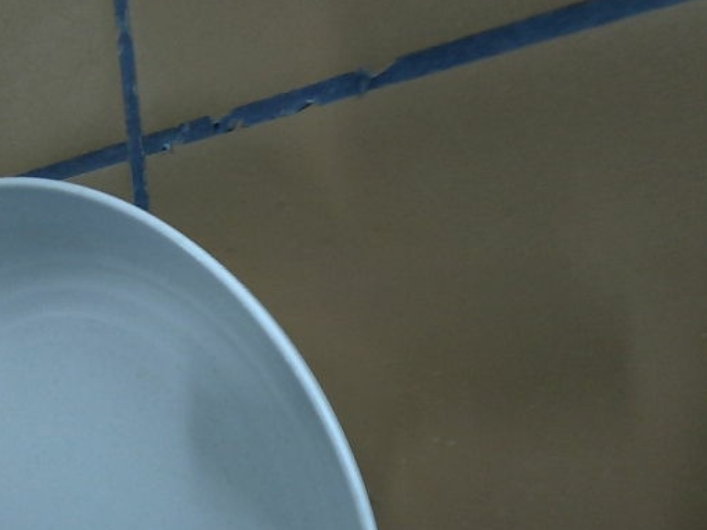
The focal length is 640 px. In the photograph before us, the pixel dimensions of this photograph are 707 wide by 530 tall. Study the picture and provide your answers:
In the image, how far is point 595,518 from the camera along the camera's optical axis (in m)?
0.218

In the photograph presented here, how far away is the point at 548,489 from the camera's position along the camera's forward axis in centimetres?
22.5

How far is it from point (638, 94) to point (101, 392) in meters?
0.200

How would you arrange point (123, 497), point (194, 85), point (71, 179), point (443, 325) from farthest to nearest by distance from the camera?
point (71, 179)
point (194, 85)
point (443, 325)
point (123, 497)

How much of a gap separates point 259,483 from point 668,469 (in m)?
0.133

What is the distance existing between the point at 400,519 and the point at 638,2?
20.2 centimetres

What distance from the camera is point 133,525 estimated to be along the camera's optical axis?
0.195 m

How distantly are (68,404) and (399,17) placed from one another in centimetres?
18.7

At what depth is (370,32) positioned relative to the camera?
0.850 ft

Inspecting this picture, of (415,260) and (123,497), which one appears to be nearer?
(123,497)

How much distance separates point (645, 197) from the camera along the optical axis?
0.214 metres

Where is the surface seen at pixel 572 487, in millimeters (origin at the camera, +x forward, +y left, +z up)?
(221, -76, -77)

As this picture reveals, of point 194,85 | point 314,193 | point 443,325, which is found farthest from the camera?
point 194,85

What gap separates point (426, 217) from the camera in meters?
0.247

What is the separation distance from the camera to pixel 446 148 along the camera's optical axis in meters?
0.244

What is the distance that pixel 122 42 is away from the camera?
0.319 meters

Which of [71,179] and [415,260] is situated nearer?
[415,260]

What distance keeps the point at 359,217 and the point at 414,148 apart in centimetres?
3.5

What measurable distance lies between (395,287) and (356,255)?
0.021 meters

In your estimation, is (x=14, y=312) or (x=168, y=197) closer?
(x=14, y=312)

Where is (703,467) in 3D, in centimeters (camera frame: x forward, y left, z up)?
(20.5, -11.1, -6.4)

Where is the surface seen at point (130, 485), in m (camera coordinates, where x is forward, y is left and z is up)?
(0.197, 0.070, -0.070)

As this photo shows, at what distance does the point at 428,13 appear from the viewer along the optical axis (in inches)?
9.79
